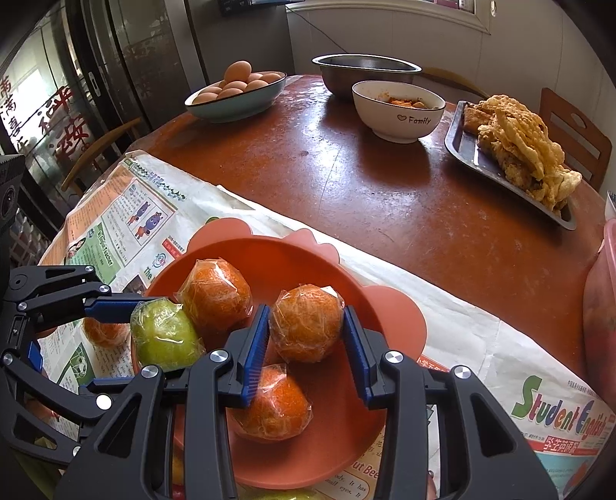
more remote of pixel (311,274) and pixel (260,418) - pixel (311,274)
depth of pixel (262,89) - 11.1 in
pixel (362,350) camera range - 3.3 in
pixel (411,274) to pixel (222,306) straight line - 4.8 in
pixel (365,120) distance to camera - 9.4 in
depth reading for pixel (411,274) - 5.9 in
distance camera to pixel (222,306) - 4.5 in
